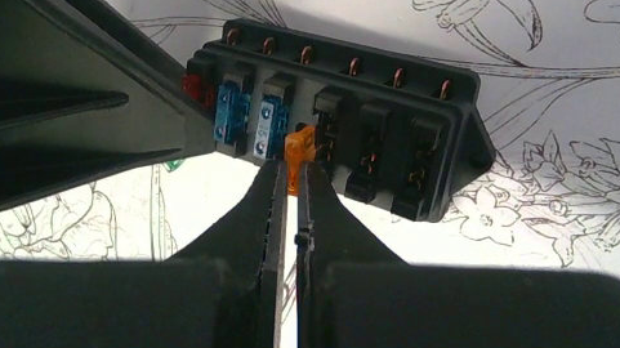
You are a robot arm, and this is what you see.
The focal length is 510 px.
| gripper tip distance to the yellow fuse | 11 millimeters |
